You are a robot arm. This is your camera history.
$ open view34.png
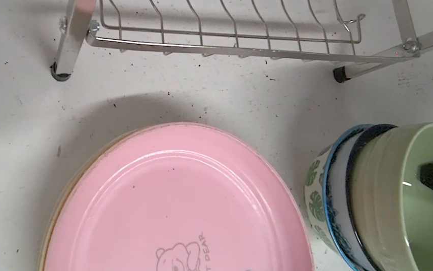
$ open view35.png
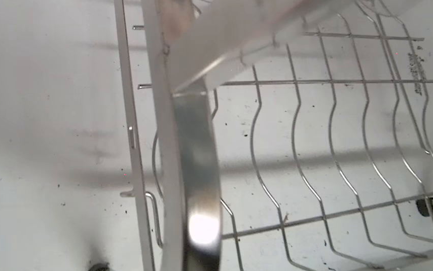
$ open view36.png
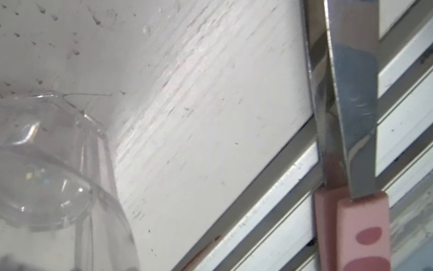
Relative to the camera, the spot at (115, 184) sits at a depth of 150 mm.
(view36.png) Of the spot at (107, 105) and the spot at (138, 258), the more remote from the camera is the spot at (138, 258).
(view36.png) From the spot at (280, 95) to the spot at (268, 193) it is 47 mm.
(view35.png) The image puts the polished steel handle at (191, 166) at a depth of 93 mm.
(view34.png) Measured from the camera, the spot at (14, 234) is 223 mm away.
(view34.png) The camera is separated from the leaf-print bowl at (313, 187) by 329 mm.
